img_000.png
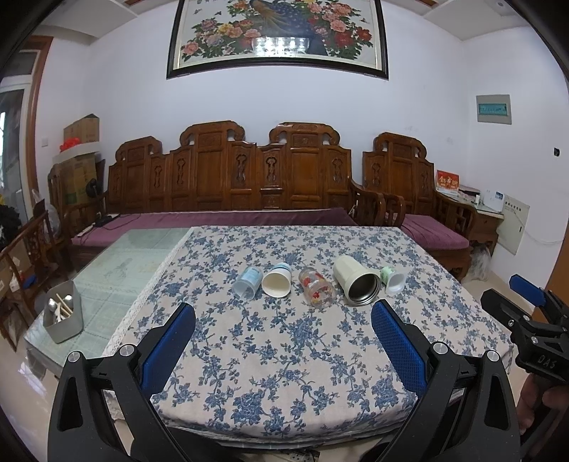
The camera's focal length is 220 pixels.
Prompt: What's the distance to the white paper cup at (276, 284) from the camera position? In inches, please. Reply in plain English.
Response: The white paper cup at (276, 284) is at a depth of 20.8 in.

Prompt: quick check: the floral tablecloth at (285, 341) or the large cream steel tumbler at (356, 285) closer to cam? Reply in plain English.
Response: Of the floral tablecloth at (285, 341) and the large cream steel tumbler at (356, 285), nearest the camera position is the floral tablecloth.

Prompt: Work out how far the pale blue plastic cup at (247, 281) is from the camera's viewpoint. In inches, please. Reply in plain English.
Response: The photo places the pale blue plastic cup at (247, 281) at a depth of 19.8 in.

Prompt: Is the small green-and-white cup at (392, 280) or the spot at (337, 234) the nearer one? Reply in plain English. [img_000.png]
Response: Checking the small green-and-white cup at (392, 280) against the spot at (337, 234), the one with less depth is the small green-and-white cup at (392, 280).

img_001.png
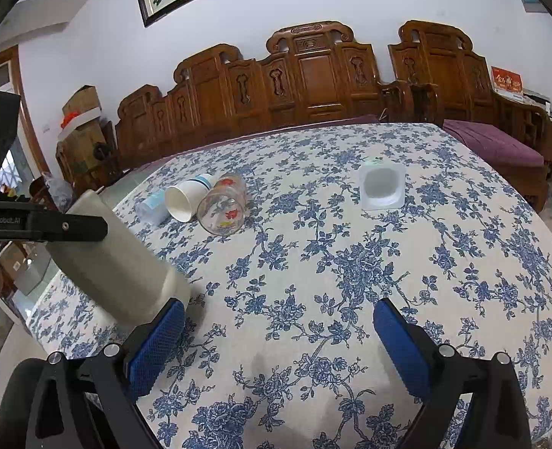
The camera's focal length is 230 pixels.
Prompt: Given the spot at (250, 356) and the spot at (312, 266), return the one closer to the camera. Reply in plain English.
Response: When the spot at (250, 356) and the spot at (312, 266) are compared by distance to the camera, the closer is the spot at (250, 356).

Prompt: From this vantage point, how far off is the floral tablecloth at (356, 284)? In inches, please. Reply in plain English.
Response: The estimated depth of the floral tablecloth at (356, 284) from the camera is 8.2 in.

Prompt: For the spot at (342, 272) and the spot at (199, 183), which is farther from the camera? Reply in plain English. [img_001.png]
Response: As for the spot at (342, 272) and the spot at (199, 183), the farther away is the spot at (199, 183).

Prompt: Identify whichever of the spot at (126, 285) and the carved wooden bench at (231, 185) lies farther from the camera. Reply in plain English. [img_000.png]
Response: Between the spot at (126, 285) and the carved wooden bench at (231, 185), the greater distance from the camera belongs to the carved wooden bench at (231, 185).

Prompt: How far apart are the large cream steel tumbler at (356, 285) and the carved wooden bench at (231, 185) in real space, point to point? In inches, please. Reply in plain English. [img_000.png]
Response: As the crow flies, the large cream steel tumbler at (356, 285) to the carved wooden bench at (231, 185) is 50.9 in.

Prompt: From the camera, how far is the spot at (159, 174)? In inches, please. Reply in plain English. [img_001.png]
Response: Relative to the camera, the spot at (159, 174) sits at a depth of 28.6 in.

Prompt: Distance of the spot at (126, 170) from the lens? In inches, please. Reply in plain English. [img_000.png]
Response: The spot at (126, 170) has a depth from the camera of 58.4 in.

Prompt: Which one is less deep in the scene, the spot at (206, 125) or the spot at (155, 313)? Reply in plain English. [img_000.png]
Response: Comparing the spot at (206, 125) and the spot at (155, 313), the smaller distance from the camera belongs to the spot at (155, 313).

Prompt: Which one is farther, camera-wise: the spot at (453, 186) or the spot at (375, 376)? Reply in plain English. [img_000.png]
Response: Given the spot at (453, 186) and the spot at (375, 376), the farther one from the lens is the spot at (453, 186).

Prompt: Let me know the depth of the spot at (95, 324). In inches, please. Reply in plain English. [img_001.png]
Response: Along the camera's viewing axis, the spot at (95, 324) is 9.1 in out.

